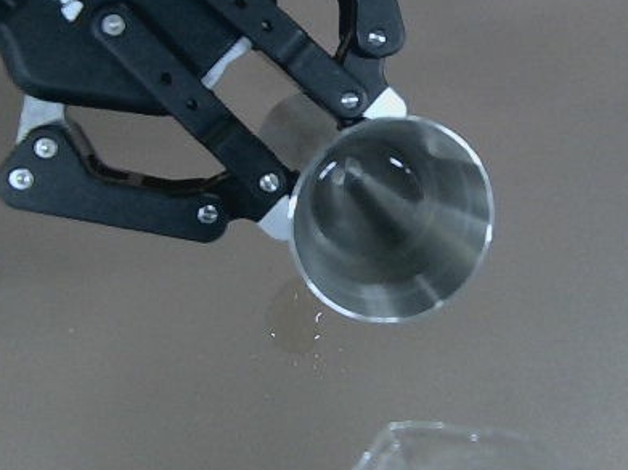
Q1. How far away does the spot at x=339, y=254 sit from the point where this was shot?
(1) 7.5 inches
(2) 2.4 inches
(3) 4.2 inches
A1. (1)

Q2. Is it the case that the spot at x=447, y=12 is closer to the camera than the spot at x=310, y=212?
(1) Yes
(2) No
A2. (2)

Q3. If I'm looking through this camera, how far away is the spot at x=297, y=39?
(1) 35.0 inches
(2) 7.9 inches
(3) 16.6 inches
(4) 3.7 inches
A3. (2)

